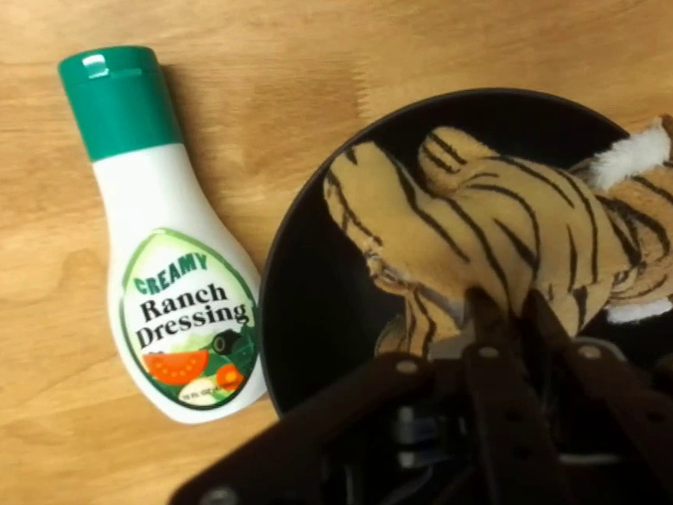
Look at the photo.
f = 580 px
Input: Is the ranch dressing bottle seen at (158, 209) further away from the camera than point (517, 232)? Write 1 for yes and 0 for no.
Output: 1
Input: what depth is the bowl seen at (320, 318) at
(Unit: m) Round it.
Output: ~0.25m
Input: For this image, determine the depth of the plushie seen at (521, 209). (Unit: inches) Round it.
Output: ~7in
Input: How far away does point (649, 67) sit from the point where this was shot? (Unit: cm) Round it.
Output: ~26cm
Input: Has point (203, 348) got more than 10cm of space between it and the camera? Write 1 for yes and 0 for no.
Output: 1
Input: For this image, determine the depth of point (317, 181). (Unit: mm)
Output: ~201mm
